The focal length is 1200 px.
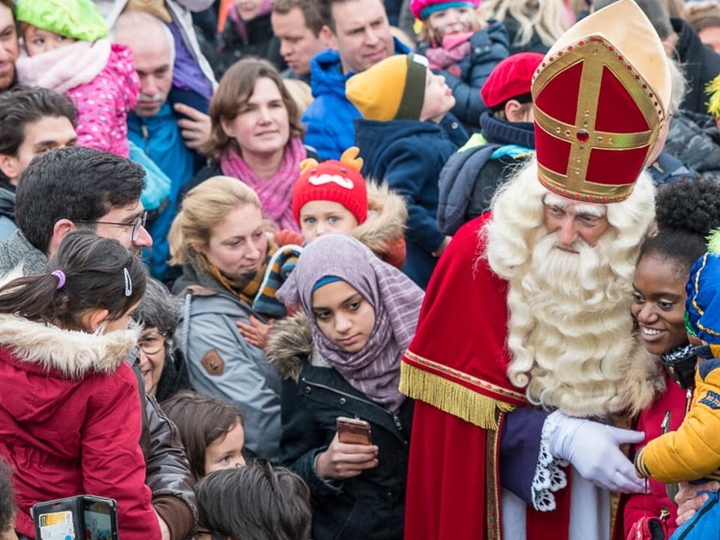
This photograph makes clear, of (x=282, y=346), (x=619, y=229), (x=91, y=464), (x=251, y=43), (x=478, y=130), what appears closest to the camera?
(x=91, y=464)

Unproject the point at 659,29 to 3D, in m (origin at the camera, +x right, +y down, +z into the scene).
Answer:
(1.51, -1.22, 6.02)

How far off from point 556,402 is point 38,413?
1.71 meters

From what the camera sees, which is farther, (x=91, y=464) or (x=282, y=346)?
(x=282, y=346)

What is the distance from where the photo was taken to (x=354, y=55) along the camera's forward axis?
6.79 m

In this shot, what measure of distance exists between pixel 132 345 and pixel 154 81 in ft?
10.7

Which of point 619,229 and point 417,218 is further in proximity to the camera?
point 417,218

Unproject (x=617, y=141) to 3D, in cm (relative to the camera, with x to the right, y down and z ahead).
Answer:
(80, -40, 372)

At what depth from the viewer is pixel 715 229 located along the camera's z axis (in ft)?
11.9

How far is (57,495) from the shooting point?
334cm

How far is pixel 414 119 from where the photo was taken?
6035 millimetres

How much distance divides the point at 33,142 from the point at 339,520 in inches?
74.2

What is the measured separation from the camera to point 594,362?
396cm

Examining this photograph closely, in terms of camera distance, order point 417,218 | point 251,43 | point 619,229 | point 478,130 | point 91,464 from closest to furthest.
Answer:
1. point 91,464
2. point 619,229
3. point 417,218
4. point 478,130
5. point 251,43

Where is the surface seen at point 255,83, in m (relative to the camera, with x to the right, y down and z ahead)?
(-0.51, -0.93, 6.00)

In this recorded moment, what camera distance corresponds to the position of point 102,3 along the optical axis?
6.48 meters

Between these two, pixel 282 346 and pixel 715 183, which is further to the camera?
pixel 282 346

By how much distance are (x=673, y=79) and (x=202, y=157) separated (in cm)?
275

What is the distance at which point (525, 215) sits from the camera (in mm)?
4030

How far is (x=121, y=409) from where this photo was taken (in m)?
3.32

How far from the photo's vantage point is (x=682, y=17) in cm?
760

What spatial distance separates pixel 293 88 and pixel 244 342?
8.39 feet

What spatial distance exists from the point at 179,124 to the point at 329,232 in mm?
1764
